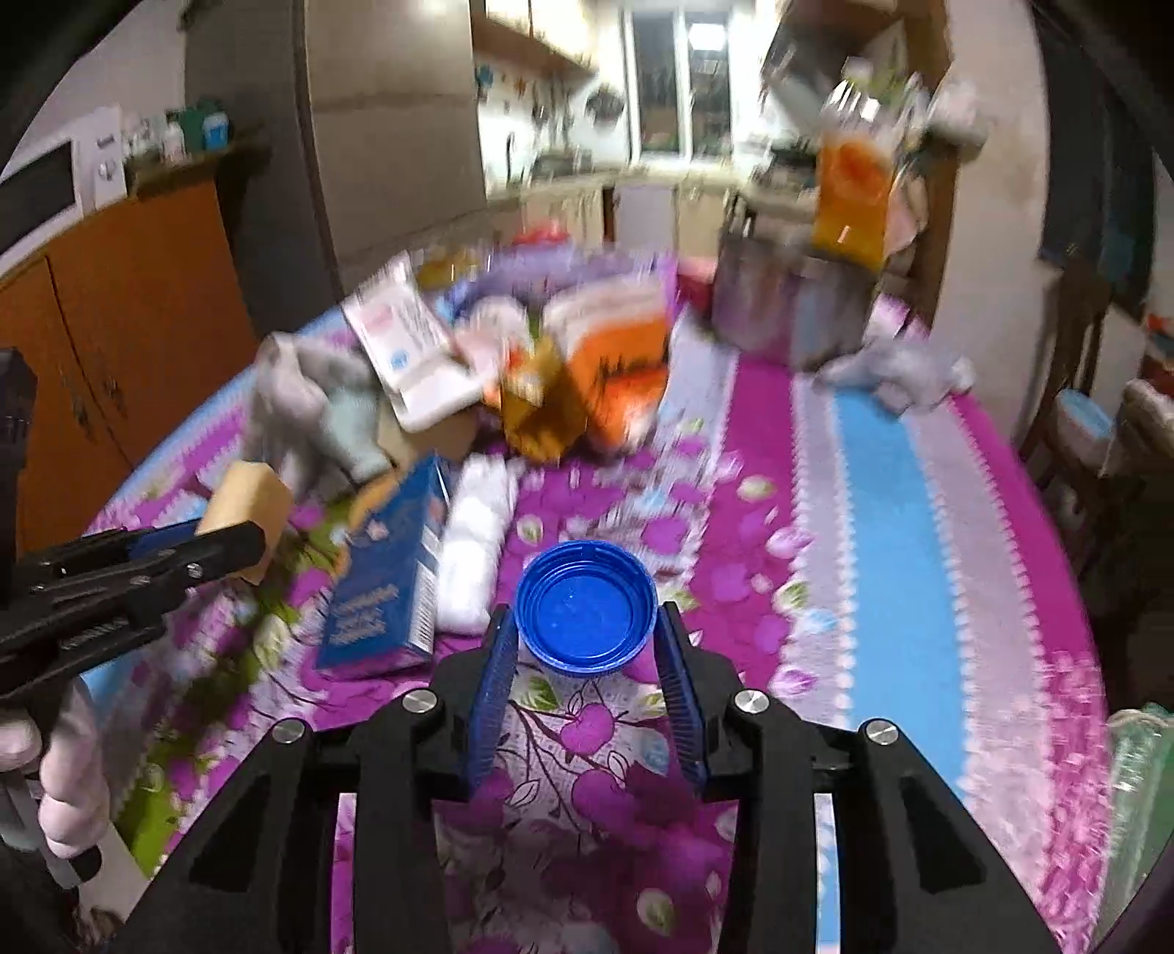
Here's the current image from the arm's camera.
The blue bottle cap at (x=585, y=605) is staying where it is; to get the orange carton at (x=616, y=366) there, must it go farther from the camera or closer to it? Closer.
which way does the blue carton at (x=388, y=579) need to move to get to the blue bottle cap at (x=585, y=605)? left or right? Right.
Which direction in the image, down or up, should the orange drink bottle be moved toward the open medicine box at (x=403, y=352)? Down.
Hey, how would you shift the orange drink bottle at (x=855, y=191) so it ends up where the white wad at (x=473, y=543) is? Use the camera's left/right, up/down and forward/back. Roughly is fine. 297 millimetres to the left, 310 millimetres down and 128 millimetres back.
